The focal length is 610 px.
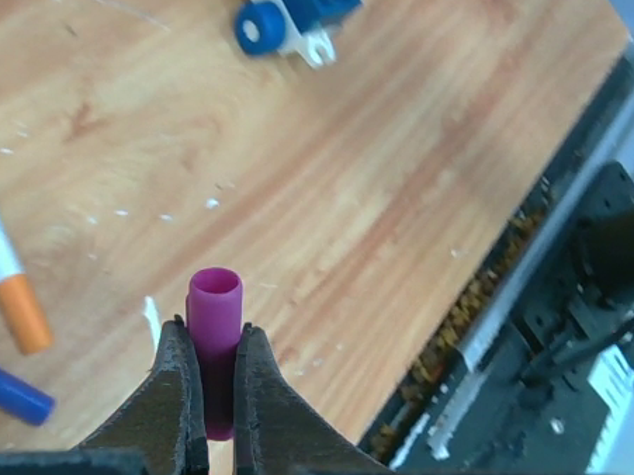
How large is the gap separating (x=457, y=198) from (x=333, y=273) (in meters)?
0.119

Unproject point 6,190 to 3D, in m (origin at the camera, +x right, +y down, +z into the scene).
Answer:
(-0.127, -0.020, 0.235)

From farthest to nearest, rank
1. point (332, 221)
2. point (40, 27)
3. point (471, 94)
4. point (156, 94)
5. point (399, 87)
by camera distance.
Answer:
point (471, 94), point (399, 87), point (332, 221), point (156, 94), point (40, 27)

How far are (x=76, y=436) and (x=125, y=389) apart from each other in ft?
0.089

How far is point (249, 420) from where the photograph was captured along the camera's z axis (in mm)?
87

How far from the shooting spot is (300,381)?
0.294m

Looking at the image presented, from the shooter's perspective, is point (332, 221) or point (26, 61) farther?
point (332, 221)

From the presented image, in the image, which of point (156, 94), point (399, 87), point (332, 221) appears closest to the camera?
point (156, 94)

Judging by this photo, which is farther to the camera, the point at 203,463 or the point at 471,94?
the point at 471,94

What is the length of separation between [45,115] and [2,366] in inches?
4.31

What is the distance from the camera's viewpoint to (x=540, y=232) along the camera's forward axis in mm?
445

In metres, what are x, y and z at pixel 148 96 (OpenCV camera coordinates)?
(-0.082, -0.068, 0.288)

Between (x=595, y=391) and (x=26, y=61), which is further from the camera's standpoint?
(x=595, y=391)

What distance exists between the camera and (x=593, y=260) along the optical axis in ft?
1.456

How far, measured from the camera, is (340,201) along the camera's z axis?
1.126 feet

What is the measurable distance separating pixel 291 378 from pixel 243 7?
192mm

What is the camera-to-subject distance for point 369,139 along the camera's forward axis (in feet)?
1.211

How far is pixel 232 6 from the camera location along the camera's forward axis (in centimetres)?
33.6

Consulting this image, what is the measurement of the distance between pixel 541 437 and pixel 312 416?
13.06 inches

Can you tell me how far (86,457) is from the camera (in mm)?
33

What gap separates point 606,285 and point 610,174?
0.362ft

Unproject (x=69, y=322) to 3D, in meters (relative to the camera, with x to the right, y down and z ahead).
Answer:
(-0.101, 0.035, 0.235)

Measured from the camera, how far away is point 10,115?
0.244 metres
